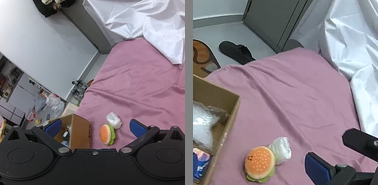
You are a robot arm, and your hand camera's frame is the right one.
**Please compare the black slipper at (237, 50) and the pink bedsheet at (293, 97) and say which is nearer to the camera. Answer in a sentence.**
Out of the black slipper at (237, 50) and the pink bedsheet at (293, 97), closest to the camera is the pink bedsheet.

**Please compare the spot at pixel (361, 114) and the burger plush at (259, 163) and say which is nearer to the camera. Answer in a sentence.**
Out of the spot at pixel (361, 114) and the burger plush at (259, 163), closest to the camera is the burger plush at (259, 163).

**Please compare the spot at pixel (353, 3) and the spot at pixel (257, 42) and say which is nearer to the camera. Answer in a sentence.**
Out of the spot at pixel (353, 3) and the spot at pixel (257, 42), closest to the camera is the spot at pixel (353, 3).

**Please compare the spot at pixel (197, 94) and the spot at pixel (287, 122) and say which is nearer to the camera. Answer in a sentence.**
Out of the spot at pixel (197, 94) and the spot at pixel (287, 122), closest to the camera is the spot at pixel (197, 94).

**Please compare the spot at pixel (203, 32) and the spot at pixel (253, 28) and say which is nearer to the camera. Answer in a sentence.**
Out of the spot at pixel (203, 32) and the spot at pixel (253, 28), closest to the camera is the spot at pixel (203, 32).

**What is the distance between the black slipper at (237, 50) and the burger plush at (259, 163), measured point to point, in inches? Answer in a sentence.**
The Euclidean distance from the black slipper at (237, 50) to the burger plush at (259, 163) measures 35.9 in.

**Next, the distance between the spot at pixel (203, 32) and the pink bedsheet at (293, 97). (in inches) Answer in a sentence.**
The vector from the spot at pixel (203, 32) to the pink bedsheet at (293, 97) has a length of 41.6 in.

